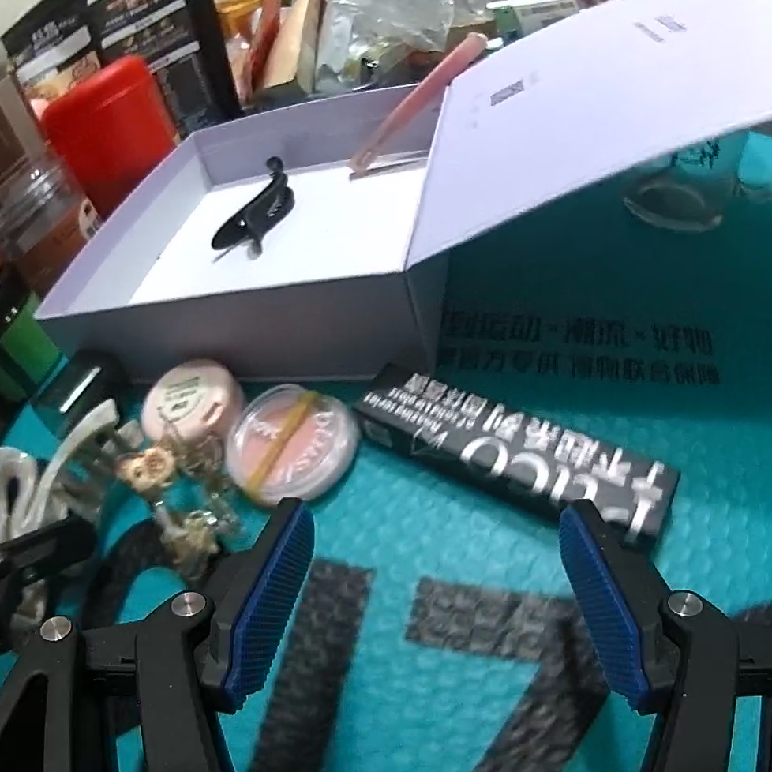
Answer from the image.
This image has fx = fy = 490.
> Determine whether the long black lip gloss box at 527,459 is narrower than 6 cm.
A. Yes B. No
A
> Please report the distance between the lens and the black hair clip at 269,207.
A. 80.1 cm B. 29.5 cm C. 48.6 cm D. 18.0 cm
B
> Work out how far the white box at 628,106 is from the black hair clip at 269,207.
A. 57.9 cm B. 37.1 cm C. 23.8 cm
C
